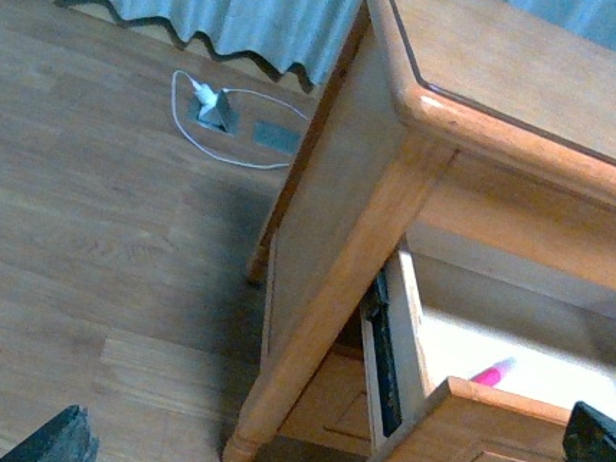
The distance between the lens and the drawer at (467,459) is 36cm.
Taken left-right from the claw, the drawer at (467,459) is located 12cm to the right.
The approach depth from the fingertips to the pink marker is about 33cm.
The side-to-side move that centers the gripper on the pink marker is 19cm to the right.
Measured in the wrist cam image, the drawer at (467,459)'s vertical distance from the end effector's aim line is 19cm down.
